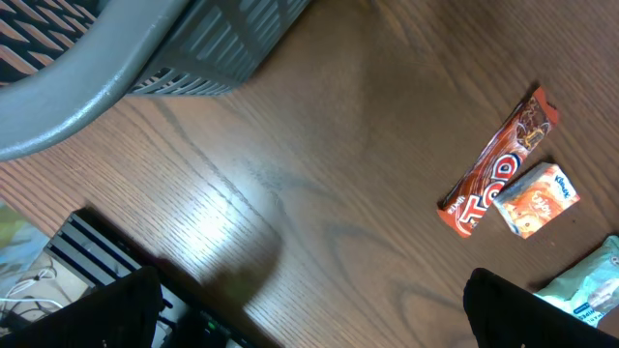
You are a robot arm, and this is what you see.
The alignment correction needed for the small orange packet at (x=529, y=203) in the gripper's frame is 234 millimeters right and 103 millimeters down.
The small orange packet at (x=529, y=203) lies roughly 335 millimeters from the fingertips.
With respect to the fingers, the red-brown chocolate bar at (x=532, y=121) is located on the right.
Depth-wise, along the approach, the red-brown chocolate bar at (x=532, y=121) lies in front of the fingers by 257 millimeters.
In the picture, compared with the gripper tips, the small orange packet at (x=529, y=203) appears higher.
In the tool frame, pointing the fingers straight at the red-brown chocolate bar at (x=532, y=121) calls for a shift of 238 millimeters right and 24 millimeters down.
